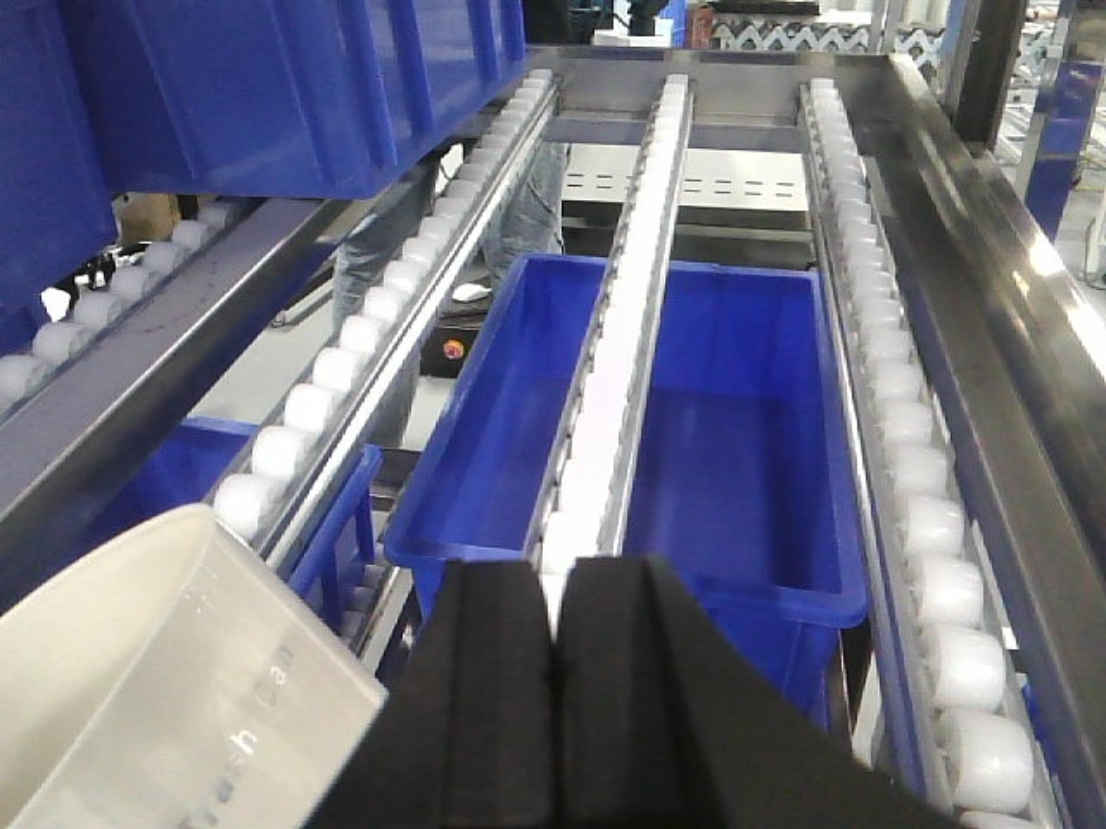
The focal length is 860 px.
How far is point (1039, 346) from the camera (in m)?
0.45
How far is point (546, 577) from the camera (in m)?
0.34
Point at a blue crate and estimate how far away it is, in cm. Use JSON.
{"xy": [743, 484], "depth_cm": 85.1}
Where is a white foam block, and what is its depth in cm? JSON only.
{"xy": [989, 750], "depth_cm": 28.1}
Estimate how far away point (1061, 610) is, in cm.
34.7
